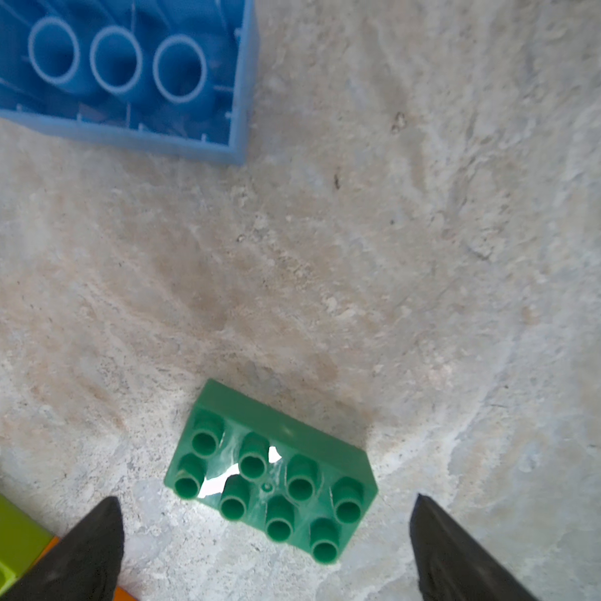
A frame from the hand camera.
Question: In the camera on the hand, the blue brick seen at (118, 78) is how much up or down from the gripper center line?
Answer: Up by 10.1 cm.

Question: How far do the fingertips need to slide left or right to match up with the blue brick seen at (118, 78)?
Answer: Left by 3.9 cm.

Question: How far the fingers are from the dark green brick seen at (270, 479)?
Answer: About 1.4 cm.

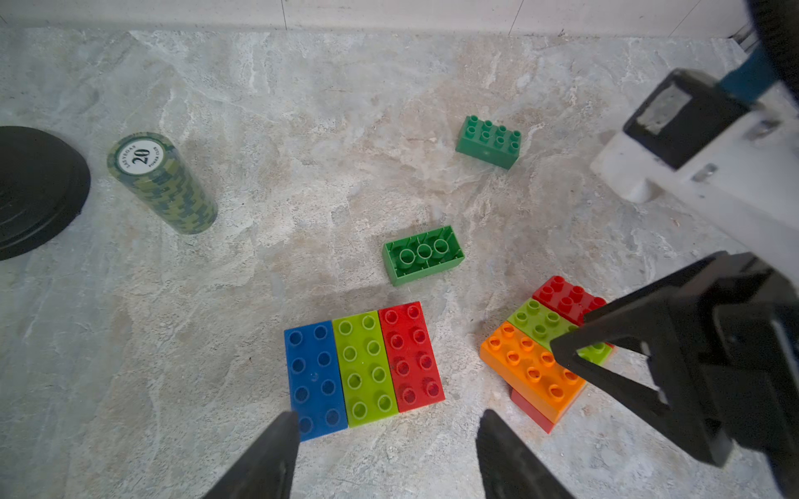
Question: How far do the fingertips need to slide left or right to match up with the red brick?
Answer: Right by 10.3 cm.

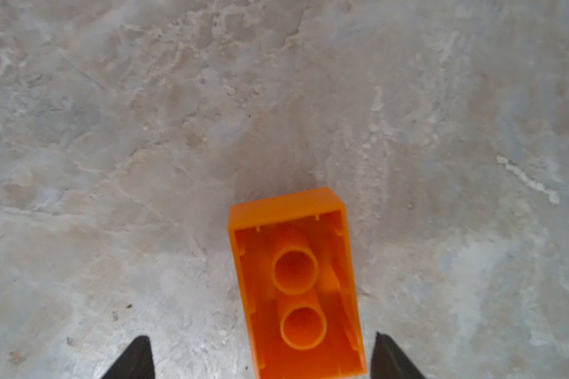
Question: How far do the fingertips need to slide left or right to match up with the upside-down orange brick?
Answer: Right by 1.0 cm.

